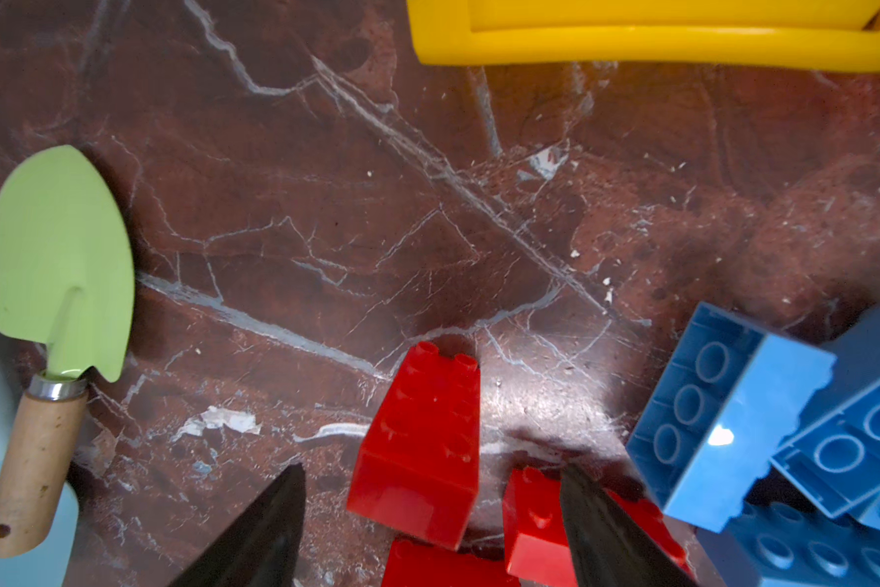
Output the position of the green trowel minus the position of the fingertips, along camera axes x right, y up, z backward, in metres.

[-0.173, 0.064, -0.062]

